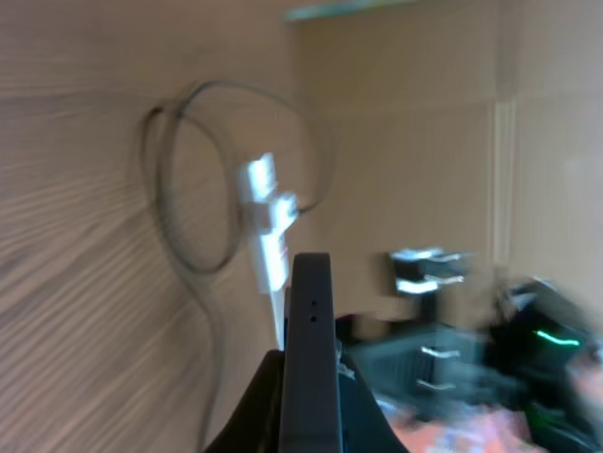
[INFO] camera range to the point at [171, 233] (centimetres): 42.0
[INFO] the point at [84, 149] range from camera (centimetres): 31.4
[INFO] farther object (the point at [241, 428] | the point at [570, 139]): point at [570, 139]
[INFO] the point at [362, 136] range from camera (centimetres): 93.2
[INFO] the point at [310, 271] depth (centimetres): 9.9
[INFO] the point at [171, 233] to the point at [84, 149] dist (centimetres): 12.9
[INFO] the point at [521, 86] depth value (centimetres): 82.6
[INFO] the point at [521, 86] ↔ the point at [310, 271] distance (centimetres): 91.0
